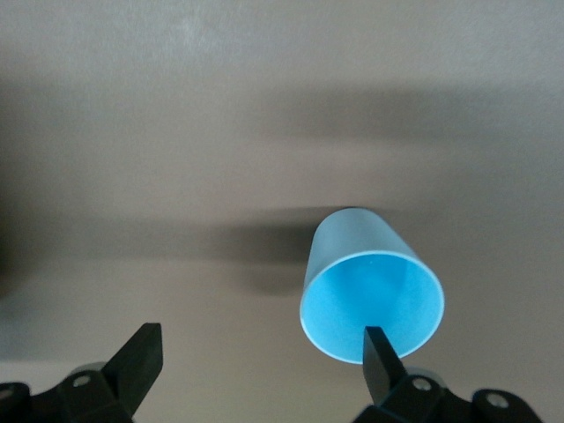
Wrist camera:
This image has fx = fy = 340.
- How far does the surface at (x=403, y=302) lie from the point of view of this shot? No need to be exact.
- Around 217mm
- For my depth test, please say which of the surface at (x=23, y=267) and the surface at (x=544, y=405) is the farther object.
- The surface at (x=544, y=405)
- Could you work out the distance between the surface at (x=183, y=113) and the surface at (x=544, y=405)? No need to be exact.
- Around 422mm
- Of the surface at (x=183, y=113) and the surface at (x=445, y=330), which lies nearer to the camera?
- The surface at (x=183, y=113)
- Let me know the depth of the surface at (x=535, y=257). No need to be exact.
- Around 265mm
